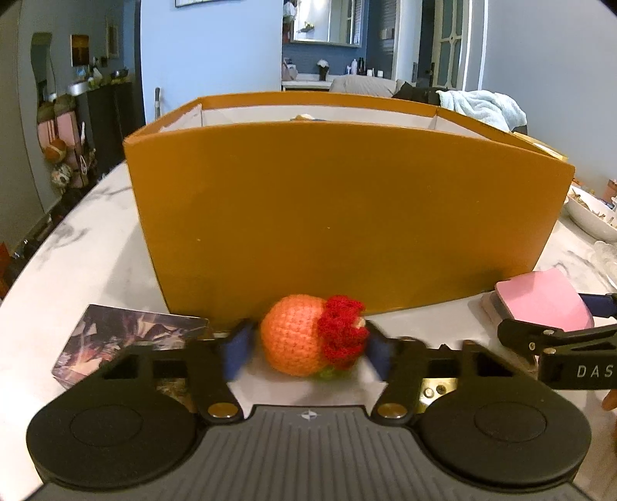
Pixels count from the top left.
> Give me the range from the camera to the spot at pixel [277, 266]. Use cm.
roughly 12.7 centimetres
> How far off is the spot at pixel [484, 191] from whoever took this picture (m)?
roughly 0.124 metres
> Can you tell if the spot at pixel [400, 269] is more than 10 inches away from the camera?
nope
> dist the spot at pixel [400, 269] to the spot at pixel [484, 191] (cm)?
roughly 6.1 centimetres
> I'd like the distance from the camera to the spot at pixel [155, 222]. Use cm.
roughly 9.8 centimetres
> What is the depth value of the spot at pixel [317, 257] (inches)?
roughly 5.1 inches
